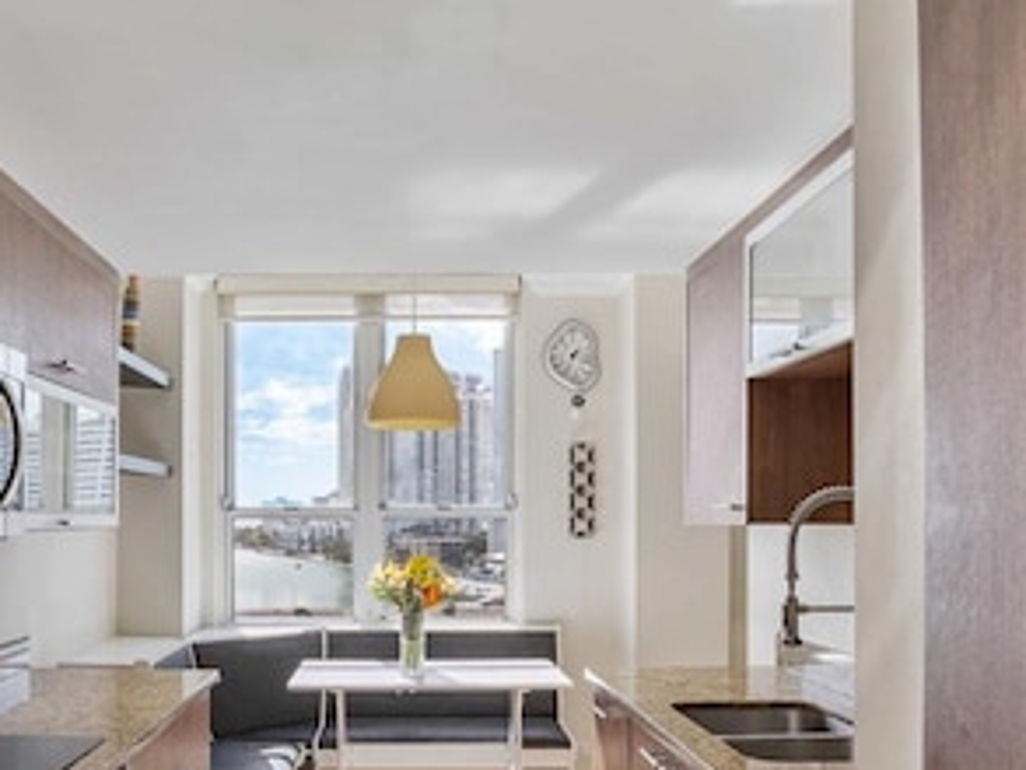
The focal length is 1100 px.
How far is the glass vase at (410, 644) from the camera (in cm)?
447.3
